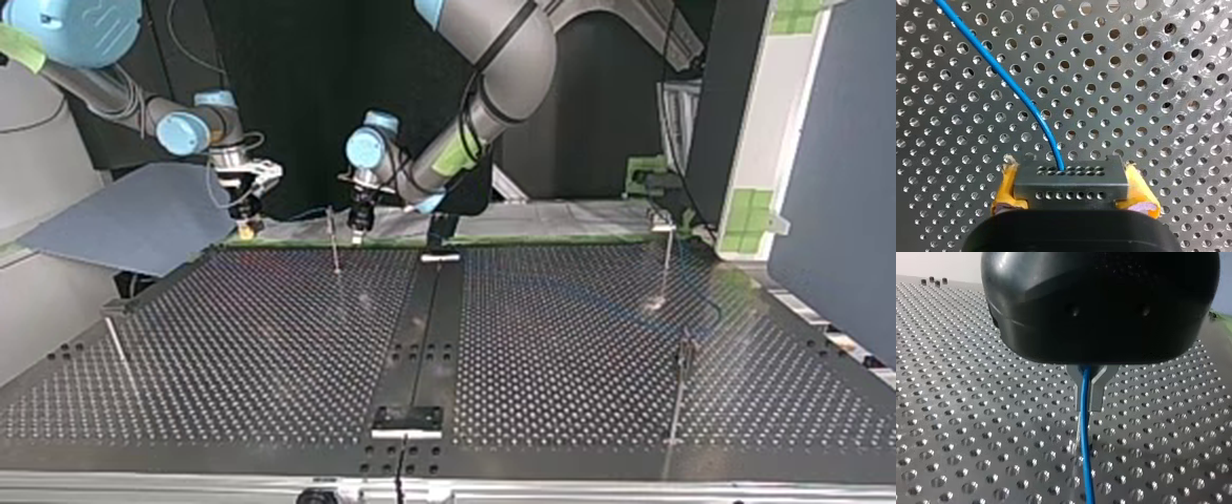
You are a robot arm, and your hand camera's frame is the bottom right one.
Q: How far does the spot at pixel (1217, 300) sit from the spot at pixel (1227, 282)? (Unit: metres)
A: around 0.042 metres
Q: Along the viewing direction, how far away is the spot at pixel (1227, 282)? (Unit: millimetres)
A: around 658 millimetres
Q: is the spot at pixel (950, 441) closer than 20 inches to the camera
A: yep
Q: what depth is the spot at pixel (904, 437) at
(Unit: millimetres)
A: around 230 millimetres
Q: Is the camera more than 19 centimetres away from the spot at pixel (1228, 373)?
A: yep
